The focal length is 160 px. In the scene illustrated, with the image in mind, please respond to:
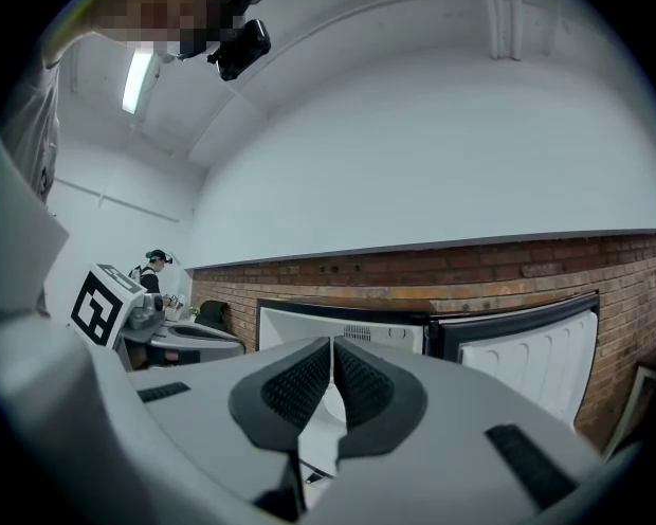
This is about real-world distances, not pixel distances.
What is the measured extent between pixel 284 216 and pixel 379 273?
0.582 meters

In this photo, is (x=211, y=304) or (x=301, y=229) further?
(x=211, y=304)

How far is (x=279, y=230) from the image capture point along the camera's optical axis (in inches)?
33.34

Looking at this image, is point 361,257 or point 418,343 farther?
point 361,257

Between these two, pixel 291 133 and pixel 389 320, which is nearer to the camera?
pixel 389 320

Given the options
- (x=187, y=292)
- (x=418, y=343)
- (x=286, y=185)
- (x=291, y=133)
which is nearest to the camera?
(x=418, y=343)

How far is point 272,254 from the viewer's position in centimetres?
84.9

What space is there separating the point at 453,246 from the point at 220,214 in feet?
5.916

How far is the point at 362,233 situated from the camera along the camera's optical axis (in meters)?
0.597

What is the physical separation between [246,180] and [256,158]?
22.6 cm

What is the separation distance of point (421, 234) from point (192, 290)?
2799 mm

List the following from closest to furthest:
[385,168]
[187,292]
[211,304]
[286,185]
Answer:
[385,168]
[286,185]
[211,304]
[187,292]

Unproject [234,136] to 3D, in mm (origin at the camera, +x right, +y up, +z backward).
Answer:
(-1230, 1645, -1586)

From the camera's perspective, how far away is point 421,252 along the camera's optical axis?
0.579m

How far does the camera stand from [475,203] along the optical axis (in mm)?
398

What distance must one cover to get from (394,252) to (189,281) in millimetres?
2695

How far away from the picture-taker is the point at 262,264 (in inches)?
42.79

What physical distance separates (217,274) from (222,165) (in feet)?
4.874

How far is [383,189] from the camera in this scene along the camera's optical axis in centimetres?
57.8

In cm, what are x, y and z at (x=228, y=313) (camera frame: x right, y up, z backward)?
(-87.5, -45.0, -124.0)

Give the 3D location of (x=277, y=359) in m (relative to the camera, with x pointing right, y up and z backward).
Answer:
(-0.024, -0.047, -0.069)

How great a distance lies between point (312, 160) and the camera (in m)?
0.813

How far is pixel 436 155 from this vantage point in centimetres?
48.0
